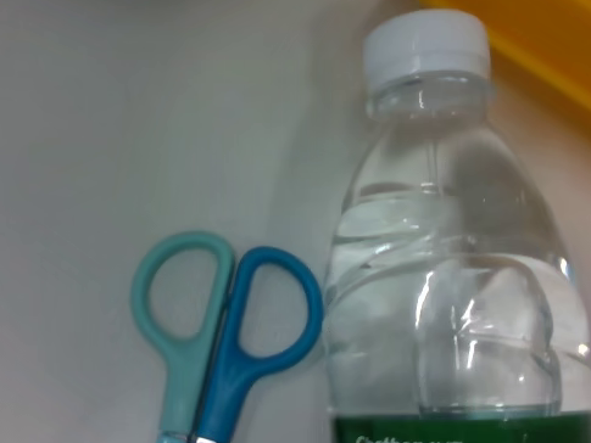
Distance of the surface at (106, 296) from the lens?
20.4 cm
What's the distance from my viewpoint to the surface at (57, 263)?
20.5 cm
Find the depth of the surface at (244, 398).
19.6 cm
How far from the camera would you say the surface at (589, 181) is?
21.5 cm
Report the depth value at the surface at (83, 95).
21.7 cm
Please report the distance between the lens and the surface at (340, 3).
22.6 cm
distance from camera to the surface at (152, 29)?
22.2 cm
